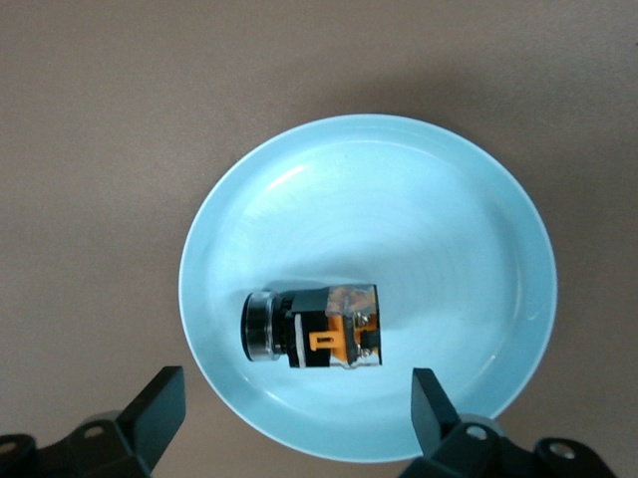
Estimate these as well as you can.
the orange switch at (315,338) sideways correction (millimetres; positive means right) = +7
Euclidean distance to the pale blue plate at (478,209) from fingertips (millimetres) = 118
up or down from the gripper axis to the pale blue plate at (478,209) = up
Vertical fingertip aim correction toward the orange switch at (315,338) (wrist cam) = up
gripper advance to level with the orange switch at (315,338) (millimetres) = 15
